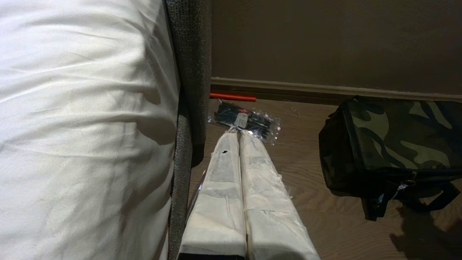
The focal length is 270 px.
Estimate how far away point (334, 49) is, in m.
0.710
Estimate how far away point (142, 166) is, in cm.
27.0
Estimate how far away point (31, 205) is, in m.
0.175
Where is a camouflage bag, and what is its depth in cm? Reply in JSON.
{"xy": [399, 141], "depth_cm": 64.8}
